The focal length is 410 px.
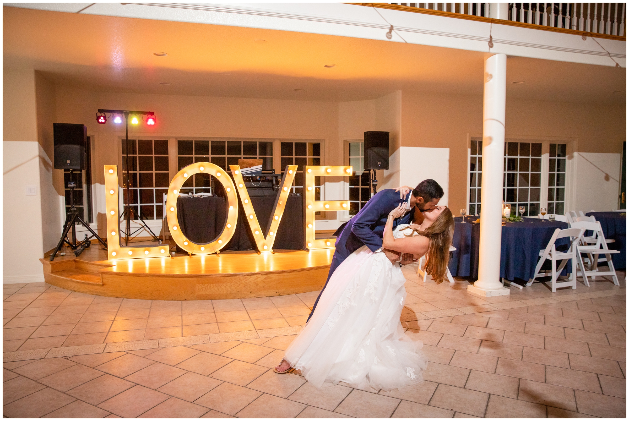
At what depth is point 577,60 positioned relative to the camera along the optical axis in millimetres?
5594

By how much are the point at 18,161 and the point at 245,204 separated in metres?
3.18

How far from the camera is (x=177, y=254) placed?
626cm

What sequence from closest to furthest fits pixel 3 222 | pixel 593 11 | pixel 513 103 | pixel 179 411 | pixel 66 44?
pixel 179 411 < pixel 66 44 < pixel 3 222 < pixel 593 11 < pixel 513 103

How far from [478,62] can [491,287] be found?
306cm

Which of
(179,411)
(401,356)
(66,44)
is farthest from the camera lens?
(66,44)

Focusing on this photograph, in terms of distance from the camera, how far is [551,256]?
542cm

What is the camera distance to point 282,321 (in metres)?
4.27

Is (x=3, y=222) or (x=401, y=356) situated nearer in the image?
(x=401, y=356)

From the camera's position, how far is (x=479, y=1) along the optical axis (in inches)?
201

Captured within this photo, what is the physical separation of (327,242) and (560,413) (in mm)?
4189

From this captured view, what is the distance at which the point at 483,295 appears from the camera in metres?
5.14

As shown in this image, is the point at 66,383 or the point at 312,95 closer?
the point at 66,383

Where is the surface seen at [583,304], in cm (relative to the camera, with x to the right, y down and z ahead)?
(320, 111, 487)

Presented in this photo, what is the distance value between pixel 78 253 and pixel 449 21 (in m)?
6.05

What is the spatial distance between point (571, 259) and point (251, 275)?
14.9 feet

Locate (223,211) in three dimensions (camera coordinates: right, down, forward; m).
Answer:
(-1.43, 0.02, 6.43)

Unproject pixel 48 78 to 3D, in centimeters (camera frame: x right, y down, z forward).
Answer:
(-422, -210, 648)

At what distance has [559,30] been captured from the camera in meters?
5.39

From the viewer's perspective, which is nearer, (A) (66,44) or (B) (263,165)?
(A) (66,44)

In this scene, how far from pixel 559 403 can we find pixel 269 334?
2385 millimetres

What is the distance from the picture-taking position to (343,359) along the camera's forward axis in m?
2.90

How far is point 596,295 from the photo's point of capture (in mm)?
5207
